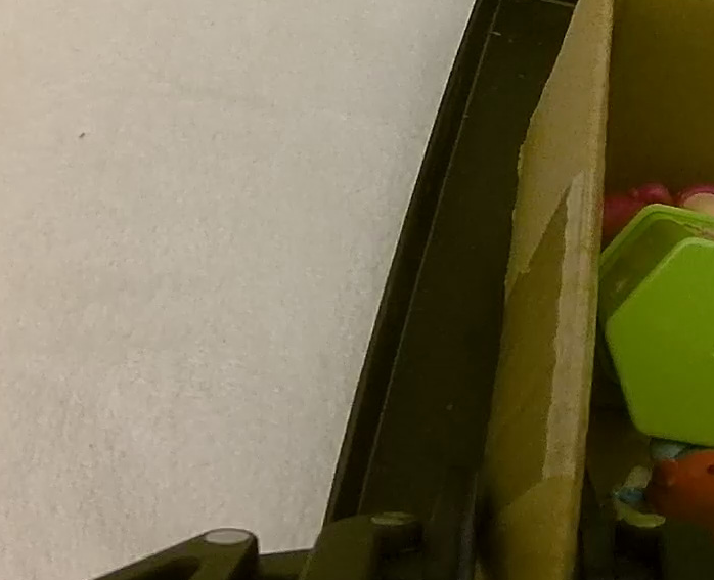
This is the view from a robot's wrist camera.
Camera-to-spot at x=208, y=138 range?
~27.7 cm
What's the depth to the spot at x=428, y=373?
~22.9 cm
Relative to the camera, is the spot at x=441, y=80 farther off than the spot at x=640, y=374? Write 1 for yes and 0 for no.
1
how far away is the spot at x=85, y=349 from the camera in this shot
~23.7 cm
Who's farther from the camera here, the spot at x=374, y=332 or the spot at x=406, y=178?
the spot at x=406, y=178
